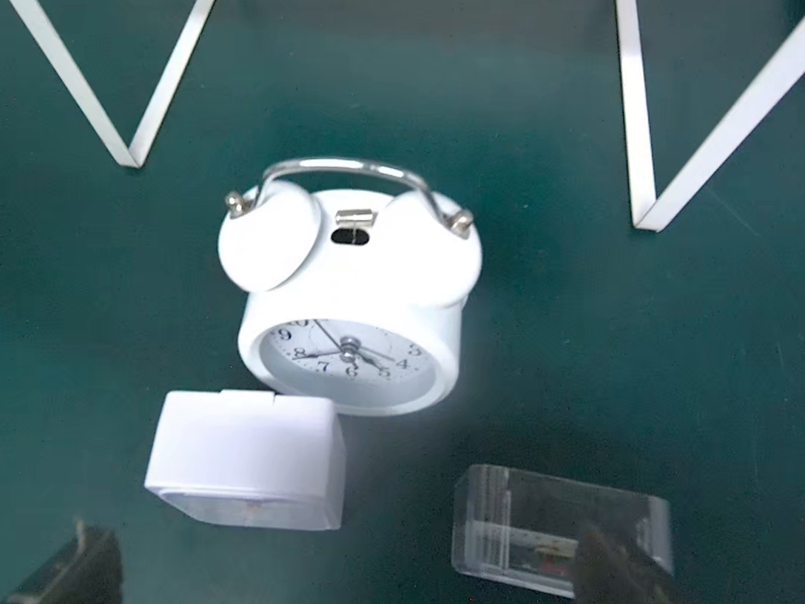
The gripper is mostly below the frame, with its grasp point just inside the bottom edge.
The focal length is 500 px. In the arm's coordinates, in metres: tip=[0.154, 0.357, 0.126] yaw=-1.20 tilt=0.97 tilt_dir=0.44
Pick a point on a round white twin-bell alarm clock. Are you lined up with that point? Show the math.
Round white twin-bell alarm clock: at (356, 268)
Going straight down, the gripper lands at: (373, 573)
Gap right in the picture ≈ -0.001 m
Gap up in the picture ≈ 0.081 m
Picture right, in the arm's axes = (cos(yaw), sin(yaw)) = (cos(-1.20), sin(-1.20)) = (0.362, -0.932)
Picture up, in the arm's axes = (-sin(yaw), cos(yaw)) = (0.932, 0.362)
Move = gap right × picture right + gap up × picture up = -0.001 × (0.362, -0.932) + 0.081 × (0.932, 0.362) = (0.075, 0.030) m
Goal = tip + move = (0.154, 0.357) + (0.075, 0.030) = (0.229, 0.387) m
Length of the move = √(0.075² + 0.030²) = 0.081 m
Lined up (within 0.02 m)? 0.081 ≥ 0.02, so no
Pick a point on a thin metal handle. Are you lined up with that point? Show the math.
Thin metal handle: at (237, 200)
Going straight down, the gripper lands at: (373, 573)
Gap right in the picture ≈ -0.041 m
Gap up in the picture ≈ 0.105 m
Picture right, in the arm's axes = (cos(yaw), sin(yaw)) = (cos(-1.20), sin(-1.20)) = (0.362, -0.932)
Picture up, in the arm's axes = (-sin(yaw), cos(yaw)) = (0.932, 0.362)
Move = gap right × picture right + gap up × picture up = -0.041 × (0.362, -0.932) + 0.105 × (0.932, 0.362) = (0.083, 0.076) m
Goal = tip + move = (0.154, 0.357) + (0.083, 0.076) = (0.237, 0.433) m
Length of the move = √(0.083² + 0.076²) = 0.113 m
Lined up (within 0.02 m)? 0.113 ≥ 0.02, so no
